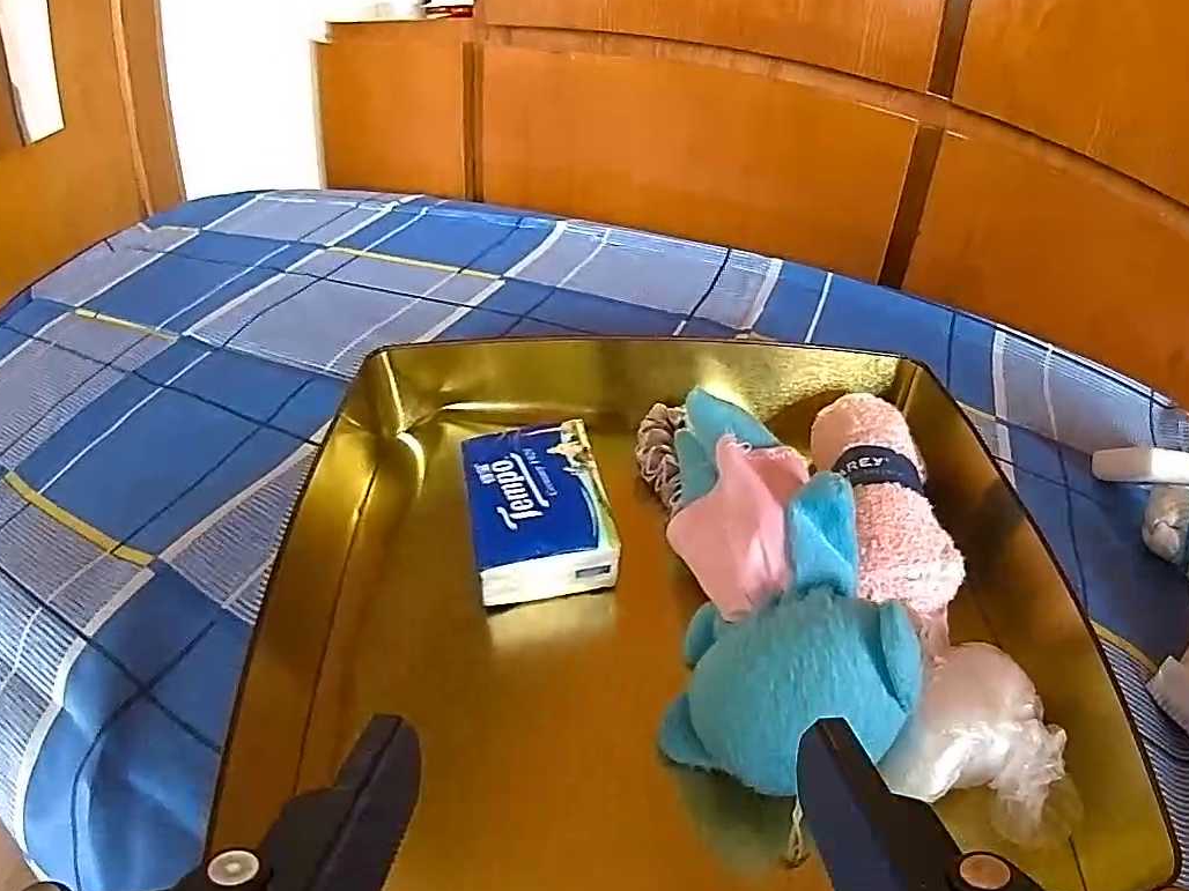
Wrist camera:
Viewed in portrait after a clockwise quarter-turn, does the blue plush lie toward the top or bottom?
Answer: bottom
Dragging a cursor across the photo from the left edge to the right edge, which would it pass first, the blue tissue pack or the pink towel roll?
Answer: the blue tissue pack
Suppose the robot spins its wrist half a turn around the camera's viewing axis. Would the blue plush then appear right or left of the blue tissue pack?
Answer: left
